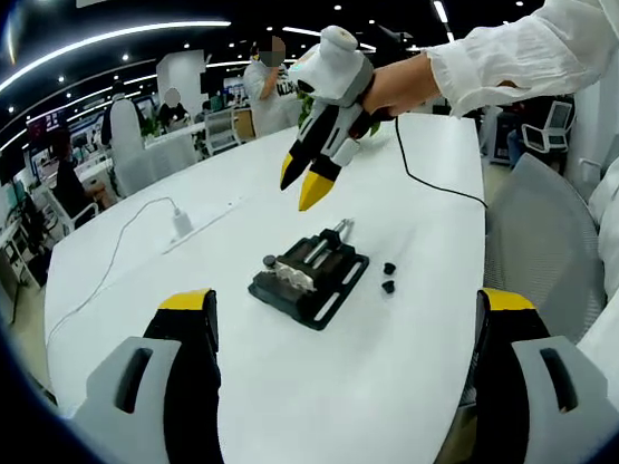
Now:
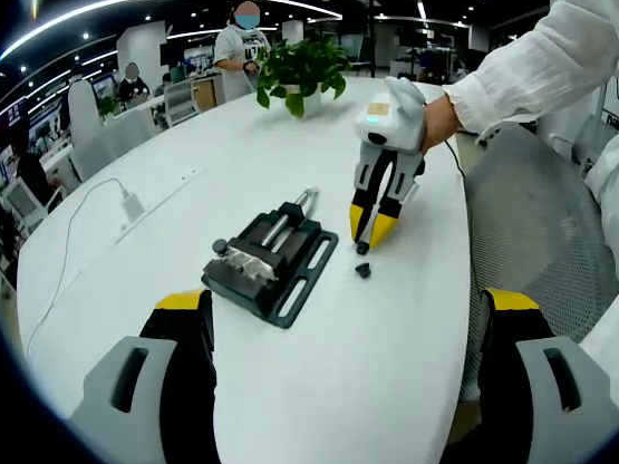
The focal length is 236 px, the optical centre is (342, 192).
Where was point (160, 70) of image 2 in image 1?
[200, 98]
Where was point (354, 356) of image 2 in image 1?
[374, 355]
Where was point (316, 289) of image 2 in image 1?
[347, 300]
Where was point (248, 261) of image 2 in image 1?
[292, 274]
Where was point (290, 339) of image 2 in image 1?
[323, 340]
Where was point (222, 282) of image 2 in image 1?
[269, 289]
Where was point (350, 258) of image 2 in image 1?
[378, 276]
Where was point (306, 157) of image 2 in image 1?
[344, 191]
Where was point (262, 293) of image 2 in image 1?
[302, 300]
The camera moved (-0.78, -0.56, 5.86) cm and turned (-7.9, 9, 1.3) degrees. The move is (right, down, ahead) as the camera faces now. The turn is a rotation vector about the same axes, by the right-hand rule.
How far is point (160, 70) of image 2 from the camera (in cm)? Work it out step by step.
Same point in image 1: (200, 98)
Lens distortion: too large to triangulate
Depth ~ 304.7 cm
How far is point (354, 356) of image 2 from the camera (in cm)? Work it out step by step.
Same point in image 1: (374, 355)
Lens distortion: too large to triangulate
Depth ~ 18.9 cm
